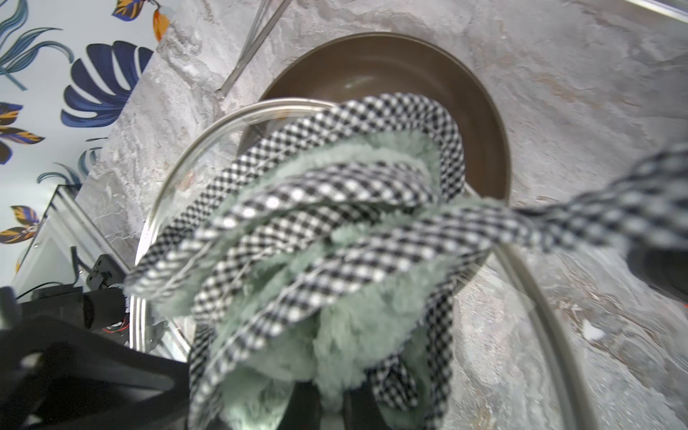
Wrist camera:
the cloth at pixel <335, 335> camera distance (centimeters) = 6.8
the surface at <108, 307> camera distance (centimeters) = 41.0
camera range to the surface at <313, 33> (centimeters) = 38.8
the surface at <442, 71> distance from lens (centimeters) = 26.3
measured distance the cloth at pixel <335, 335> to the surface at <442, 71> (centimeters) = 28.7
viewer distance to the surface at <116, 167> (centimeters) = 48.0
